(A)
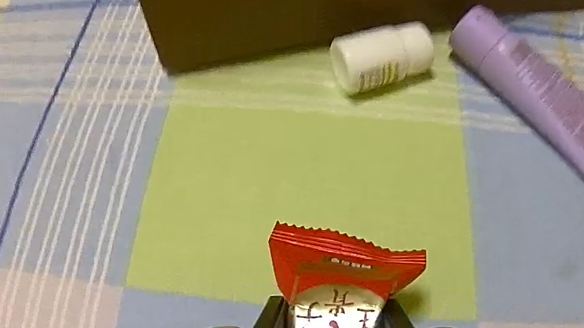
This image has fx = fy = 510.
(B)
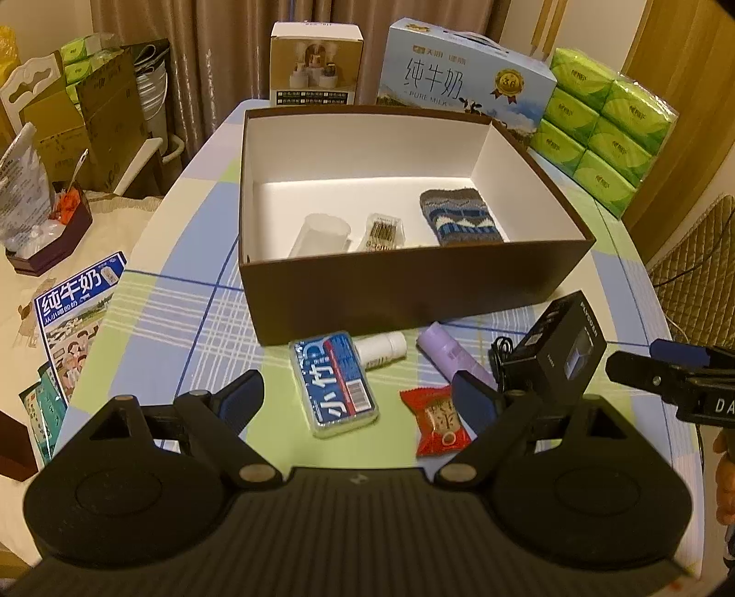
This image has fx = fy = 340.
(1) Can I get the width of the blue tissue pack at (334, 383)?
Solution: Around 0.054 m.
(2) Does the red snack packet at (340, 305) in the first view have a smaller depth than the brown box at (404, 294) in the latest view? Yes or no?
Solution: Yes.
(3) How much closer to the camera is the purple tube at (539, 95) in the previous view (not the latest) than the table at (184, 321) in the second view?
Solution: 0.076 m.
